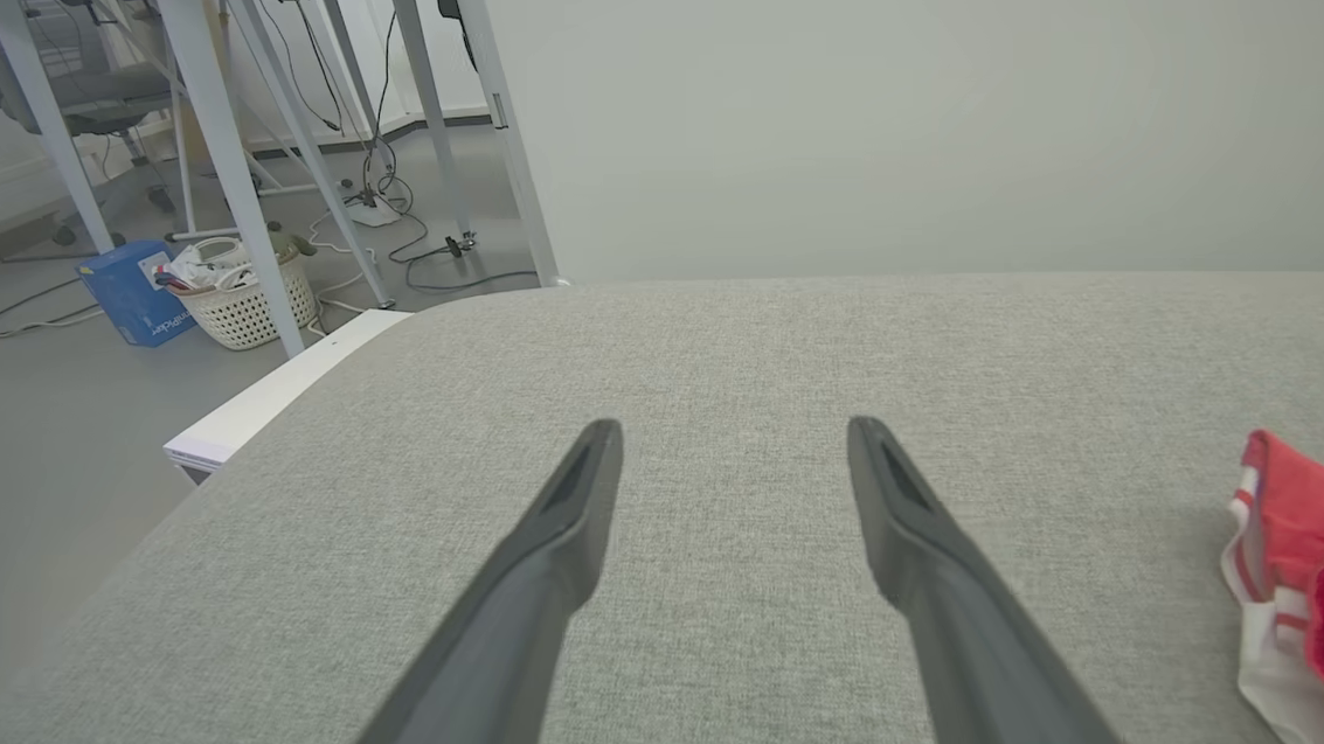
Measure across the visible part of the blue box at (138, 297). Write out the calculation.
Physical size ≈ 23.0 cm
Opposite edges: (117, 247), (159, 344)
Apparent size = √((159 - 117)² + (344 - 247)²) = 106 px
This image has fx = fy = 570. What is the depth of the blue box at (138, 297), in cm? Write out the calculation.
Distance from the camera = focal length · physical size / apparent size = 570 · 23.0 / 106 = 123.7 cm
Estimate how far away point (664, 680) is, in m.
0.179
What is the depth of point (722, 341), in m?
0.331
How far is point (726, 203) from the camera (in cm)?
61.9
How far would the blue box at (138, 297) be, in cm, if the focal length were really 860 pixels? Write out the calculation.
Distance from the camera = focal length · physical size / apparent size = 860 · 23.0 / 106 = 186.6 cm
